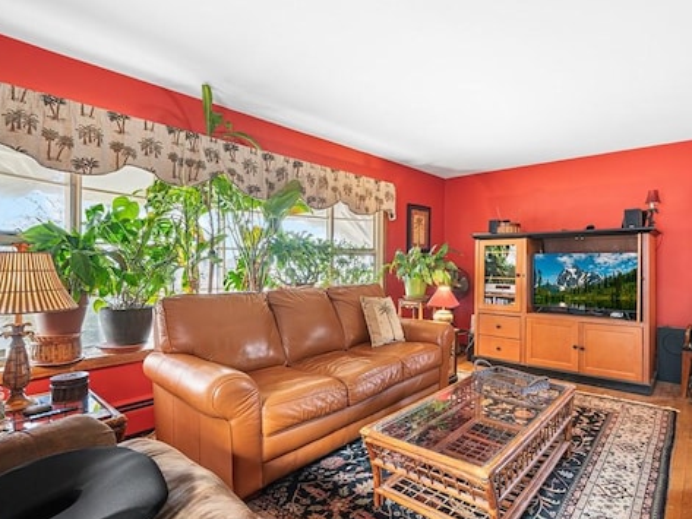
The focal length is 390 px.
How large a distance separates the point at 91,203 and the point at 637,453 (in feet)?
12.4

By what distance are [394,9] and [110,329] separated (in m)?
2.55

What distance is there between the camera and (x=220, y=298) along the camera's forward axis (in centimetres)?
266

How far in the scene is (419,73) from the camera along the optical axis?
2510 mm

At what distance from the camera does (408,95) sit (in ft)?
9.35

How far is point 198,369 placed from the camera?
6.71ft

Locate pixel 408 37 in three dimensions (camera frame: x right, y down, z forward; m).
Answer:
(0.35, -1.21, 2.12)

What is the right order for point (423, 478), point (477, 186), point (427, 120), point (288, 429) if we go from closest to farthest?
point (423, 478), point (288, 429), point (427, 120), point (477, 186)

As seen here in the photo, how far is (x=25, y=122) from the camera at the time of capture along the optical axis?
235cm

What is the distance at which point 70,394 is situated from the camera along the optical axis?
6.53 ft

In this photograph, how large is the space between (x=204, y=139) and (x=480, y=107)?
6.88 ft

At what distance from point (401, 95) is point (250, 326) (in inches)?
76.3

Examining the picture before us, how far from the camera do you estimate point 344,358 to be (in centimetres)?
270

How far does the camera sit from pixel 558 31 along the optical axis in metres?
1.96

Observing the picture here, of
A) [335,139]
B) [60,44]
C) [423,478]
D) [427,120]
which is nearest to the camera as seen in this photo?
[423,478]

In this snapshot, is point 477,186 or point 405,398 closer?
point 405,398

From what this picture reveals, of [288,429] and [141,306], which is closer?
[288,429]

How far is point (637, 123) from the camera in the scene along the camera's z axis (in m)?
3.11

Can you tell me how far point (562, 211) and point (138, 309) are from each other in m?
4.21

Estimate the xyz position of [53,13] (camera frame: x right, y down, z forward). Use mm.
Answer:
(-1441, -1229, 2155)

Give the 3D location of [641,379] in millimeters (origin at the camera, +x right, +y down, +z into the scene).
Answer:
(2597, 1051, 3171)

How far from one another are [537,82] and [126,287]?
9.99 feet

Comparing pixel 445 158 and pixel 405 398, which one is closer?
pixel 405 398
